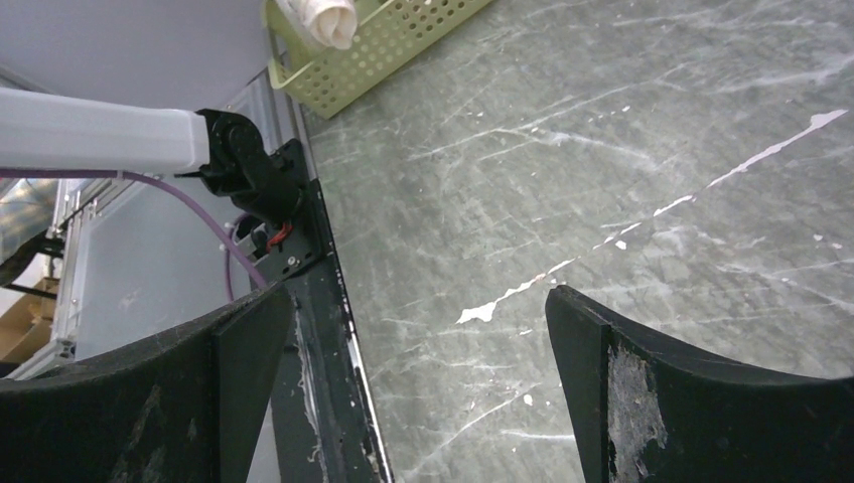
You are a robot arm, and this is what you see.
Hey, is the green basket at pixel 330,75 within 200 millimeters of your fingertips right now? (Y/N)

N

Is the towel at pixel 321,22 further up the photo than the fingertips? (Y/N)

Y.

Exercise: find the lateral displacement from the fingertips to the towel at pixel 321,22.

Just about 4.4 inches to the left.

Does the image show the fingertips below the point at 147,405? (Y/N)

N.

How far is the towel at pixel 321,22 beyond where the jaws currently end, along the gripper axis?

About 14.6 inches along the axis.

